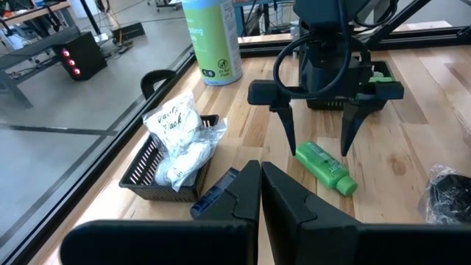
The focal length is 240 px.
In the image, should the green bottle move up or down to reach the tall canister? -> Up.
Locate the green bottle first; is the tall canister on its left or right side in the image? -> Left.
Moving the tall canister toward the basket seen at x=137, y=179: is that a move to the left or to the right in this view? -> Left.
depth check: moving the green bottle to the tall canister, does it go closer to the camera or farther from it? -> Farther.
The gripper's maximum opening is 2 cm. Is the green bottle too wide to go between the fingers? -> Yes.
To put the tall canister at the basket seen at x=137, y=179, which way in the frame must it move? Answer with up or down. -> Down.
